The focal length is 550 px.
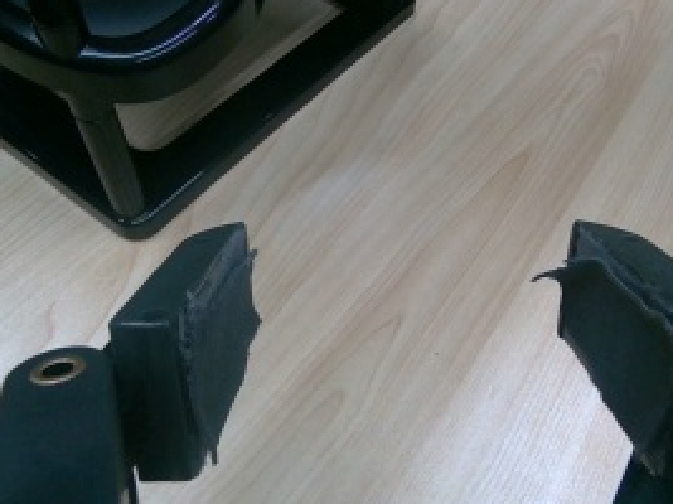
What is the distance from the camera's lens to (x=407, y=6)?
0.39 metres

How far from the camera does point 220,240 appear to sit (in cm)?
10.0

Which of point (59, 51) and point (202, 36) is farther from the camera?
point (202, 36)

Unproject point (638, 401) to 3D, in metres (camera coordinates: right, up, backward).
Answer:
(0.045, -0.022, -0.078)

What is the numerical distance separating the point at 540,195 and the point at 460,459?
164 millimetres

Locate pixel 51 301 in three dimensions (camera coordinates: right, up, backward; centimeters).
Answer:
(-13.2, -2.3, -26.2)

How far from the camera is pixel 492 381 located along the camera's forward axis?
0.26 m

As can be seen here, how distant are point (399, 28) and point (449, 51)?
39 mm

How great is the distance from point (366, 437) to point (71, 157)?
0.20m

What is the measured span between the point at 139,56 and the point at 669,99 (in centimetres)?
35.2

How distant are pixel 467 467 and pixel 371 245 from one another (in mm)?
120

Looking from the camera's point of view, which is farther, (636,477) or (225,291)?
(636,477)

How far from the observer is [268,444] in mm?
234

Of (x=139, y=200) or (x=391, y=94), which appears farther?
(x=391, y=94)

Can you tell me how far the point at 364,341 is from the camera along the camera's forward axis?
0.859 feet

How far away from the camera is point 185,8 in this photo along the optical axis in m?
0.21

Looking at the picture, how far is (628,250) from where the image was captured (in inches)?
3.48

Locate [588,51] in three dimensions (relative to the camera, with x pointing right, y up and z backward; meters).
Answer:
(0.185, 0.147, -0.393)

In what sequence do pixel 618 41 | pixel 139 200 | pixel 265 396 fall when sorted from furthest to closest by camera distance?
pixel 618 41
pixel 139 200
pixel 265 396

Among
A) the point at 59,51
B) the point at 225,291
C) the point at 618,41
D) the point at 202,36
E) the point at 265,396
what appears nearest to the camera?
the point at 225,291

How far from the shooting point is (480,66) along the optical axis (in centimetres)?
37.3

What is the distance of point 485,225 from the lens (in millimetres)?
304

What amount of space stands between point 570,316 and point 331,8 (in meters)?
0.35
